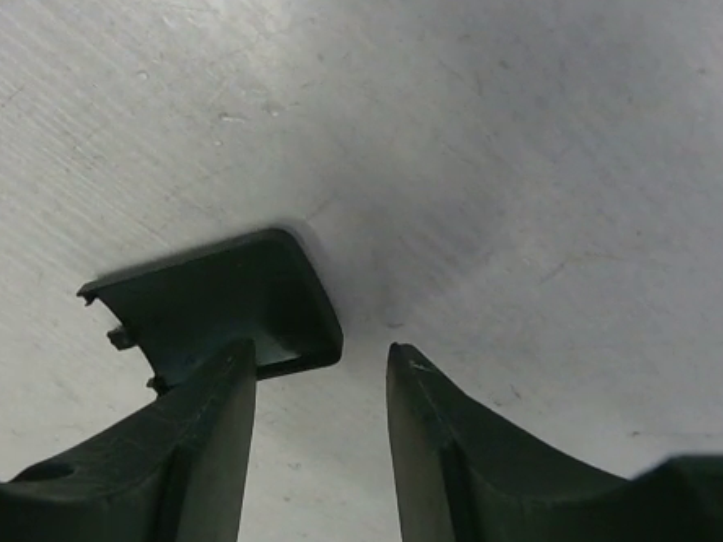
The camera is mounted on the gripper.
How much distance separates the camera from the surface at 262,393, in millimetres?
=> 175 mm
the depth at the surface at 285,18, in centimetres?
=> 11.7 cm
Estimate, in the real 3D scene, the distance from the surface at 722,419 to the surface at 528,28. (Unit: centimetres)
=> 11.1 cm
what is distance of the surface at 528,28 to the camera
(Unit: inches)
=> 4.5 in
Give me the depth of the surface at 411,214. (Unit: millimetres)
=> 138 mm
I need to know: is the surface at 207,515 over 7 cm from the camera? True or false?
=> True
